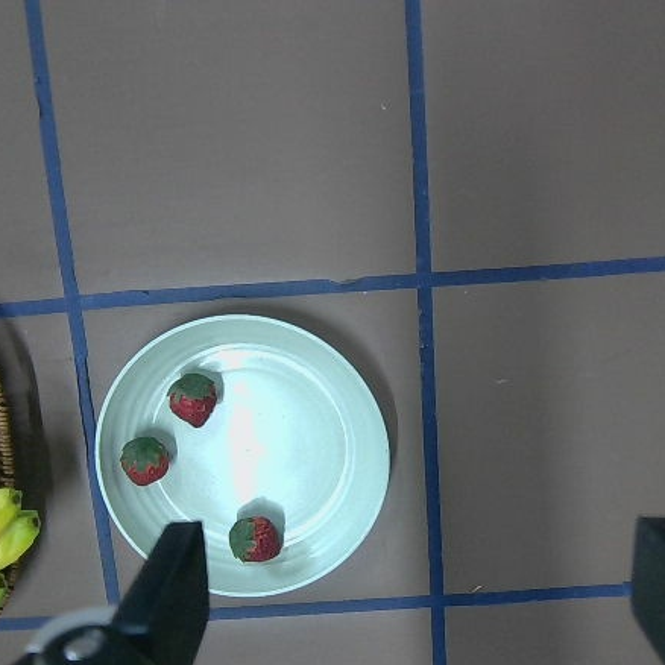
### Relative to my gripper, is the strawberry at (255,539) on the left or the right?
left

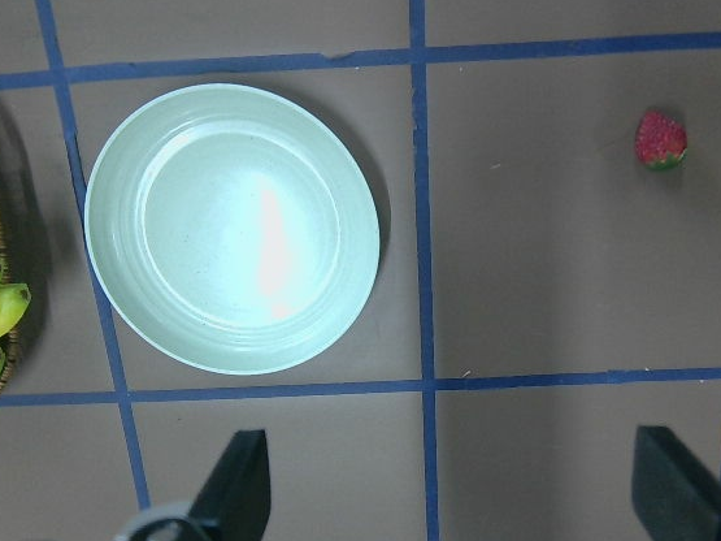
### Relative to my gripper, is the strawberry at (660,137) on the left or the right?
right

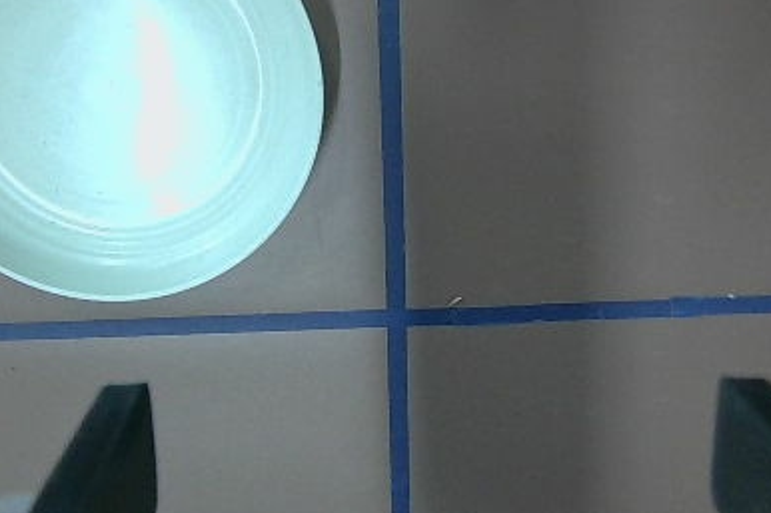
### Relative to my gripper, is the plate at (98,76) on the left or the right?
left

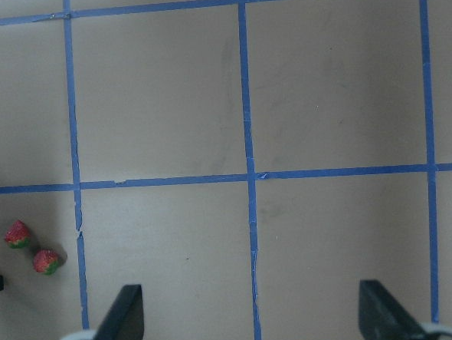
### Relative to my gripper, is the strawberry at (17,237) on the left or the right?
left

